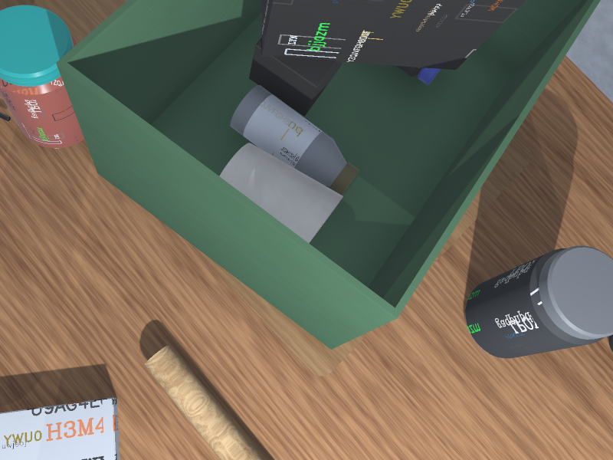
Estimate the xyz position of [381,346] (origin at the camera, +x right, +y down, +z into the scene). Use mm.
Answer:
(67, 104, 510)

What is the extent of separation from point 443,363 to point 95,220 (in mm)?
335

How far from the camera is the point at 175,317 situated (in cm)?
48.3

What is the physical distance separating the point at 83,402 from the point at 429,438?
0.942 feet

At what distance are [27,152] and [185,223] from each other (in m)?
0.166

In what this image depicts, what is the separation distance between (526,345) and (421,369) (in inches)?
3.72

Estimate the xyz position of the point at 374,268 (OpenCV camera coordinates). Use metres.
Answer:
(0.063, 0.036, 0.526)

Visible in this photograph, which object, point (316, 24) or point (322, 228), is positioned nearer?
point (316, 24)

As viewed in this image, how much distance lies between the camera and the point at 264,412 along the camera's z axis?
0.473 m

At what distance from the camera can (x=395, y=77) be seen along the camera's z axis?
597 mm

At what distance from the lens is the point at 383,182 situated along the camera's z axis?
556 mm

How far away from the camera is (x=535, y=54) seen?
22.11 inches

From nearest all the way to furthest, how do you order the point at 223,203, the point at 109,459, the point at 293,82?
the point at 223,203
the point at 109,459
the point at 293,82

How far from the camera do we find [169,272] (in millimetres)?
493

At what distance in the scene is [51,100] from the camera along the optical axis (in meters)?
0.431

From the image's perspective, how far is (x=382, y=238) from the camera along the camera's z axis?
0.537 metres

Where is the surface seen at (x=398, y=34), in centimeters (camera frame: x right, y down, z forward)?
(7.1, -15.1, 43.9)

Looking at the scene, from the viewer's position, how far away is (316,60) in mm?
479

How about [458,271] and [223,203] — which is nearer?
[223,203]

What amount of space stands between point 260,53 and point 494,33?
28.1 centimetres

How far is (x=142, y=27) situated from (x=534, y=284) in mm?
342

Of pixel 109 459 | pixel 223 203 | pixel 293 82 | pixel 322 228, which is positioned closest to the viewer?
pixel 223 203
